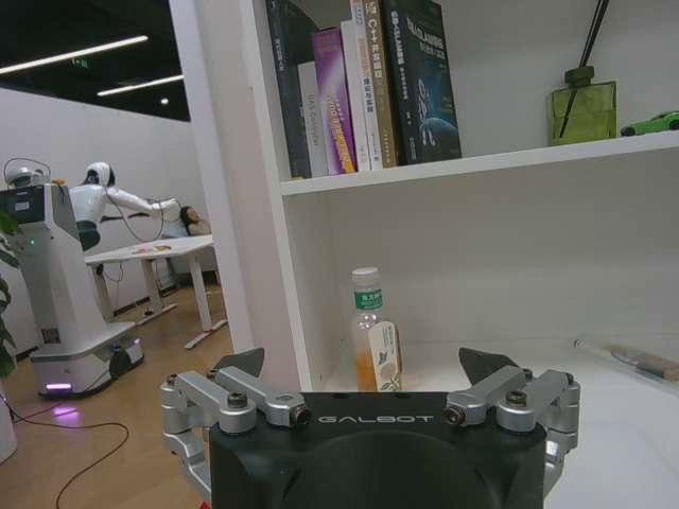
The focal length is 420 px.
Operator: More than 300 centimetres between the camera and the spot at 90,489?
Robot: no
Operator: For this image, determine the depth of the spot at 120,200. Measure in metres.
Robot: 2.799 metres
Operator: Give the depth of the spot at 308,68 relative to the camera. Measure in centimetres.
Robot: 60.6 centimetres
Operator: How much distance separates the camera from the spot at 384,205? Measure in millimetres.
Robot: 790 millimetres
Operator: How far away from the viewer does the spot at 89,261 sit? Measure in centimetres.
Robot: 319.9 centimetres
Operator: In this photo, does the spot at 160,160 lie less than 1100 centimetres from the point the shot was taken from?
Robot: yes
